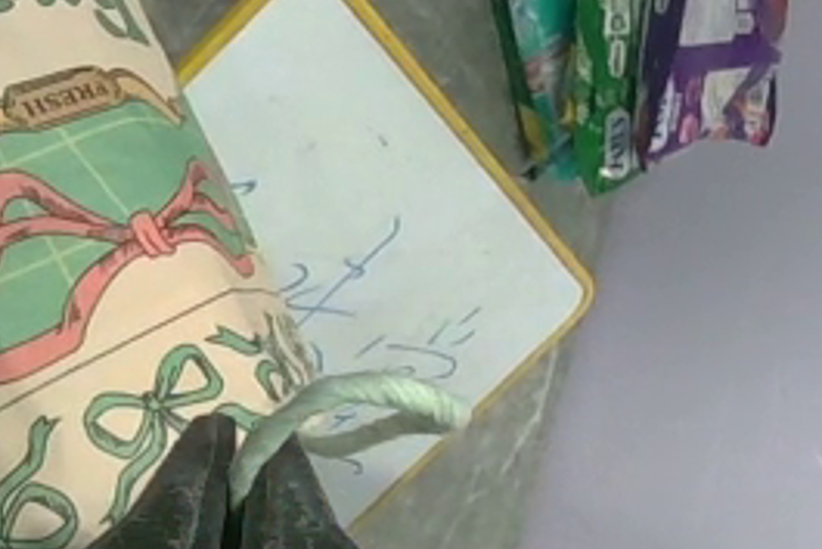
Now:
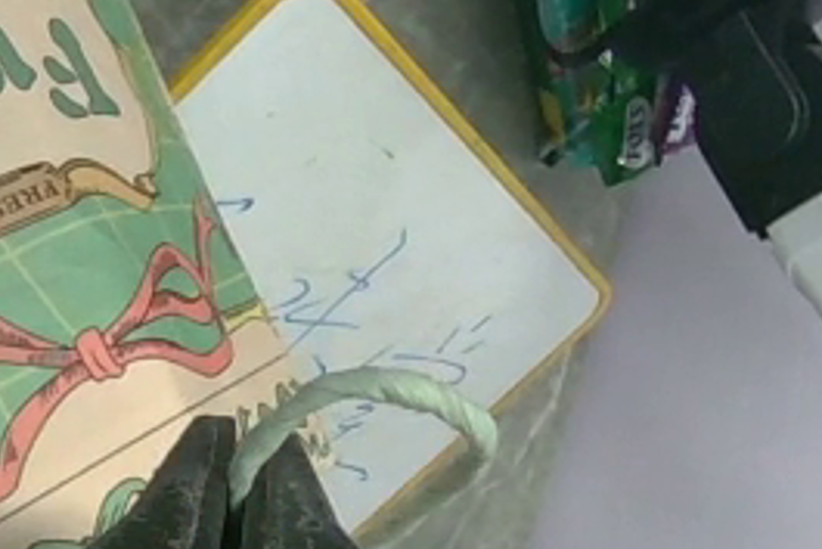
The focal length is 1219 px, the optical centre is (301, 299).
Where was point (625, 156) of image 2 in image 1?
[607, 166]
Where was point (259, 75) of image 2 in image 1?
[264, 56]
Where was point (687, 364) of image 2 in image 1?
[670, 380]
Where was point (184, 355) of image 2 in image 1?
[222, 248]
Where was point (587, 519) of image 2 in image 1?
[578, 536]
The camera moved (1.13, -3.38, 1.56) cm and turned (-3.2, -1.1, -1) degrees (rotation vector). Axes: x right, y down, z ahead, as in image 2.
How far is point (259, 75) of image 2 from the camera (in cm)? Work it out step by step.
In image 1: (264, 56)
Lens distortion: small
Corrected for the turn = (264, 56) rotated by (3.2, 1.1, 1) degrees = (292, -16)
Parallax in y = -16 - 75 = -91 px
Pixels from centre = -16 - 299 = -315 px
Depth = (focal length · move down - pixels from centre · move ahead) / parallax = (1219 · (-3.38) - (-315) · 1.56) / (-91) = (-4120.22 - (-491.4)) / (-91) = -3628.82 / (-91) = 39.9 cm
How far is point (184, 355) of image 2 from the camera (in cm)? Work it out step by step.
In image 1: (222, 248)
Lens distortion: small
Corrected for the turn = (222, 248) rotated by (3.2, 1.1, 1) degrees = (247, 178)
Parallax in y = 178 - 355 = -177 px
Pixels from centre = 178 - 299 = -121 px
Depth = (focal length · move down - pixels from centre · move ahead) / parallax = (1219 · (-3.38) - (-121) · 1.56) / (-177) = (-4120.22 - (-188.76)) / (-177) = -3931.46 / (-177) = 22.2 cm
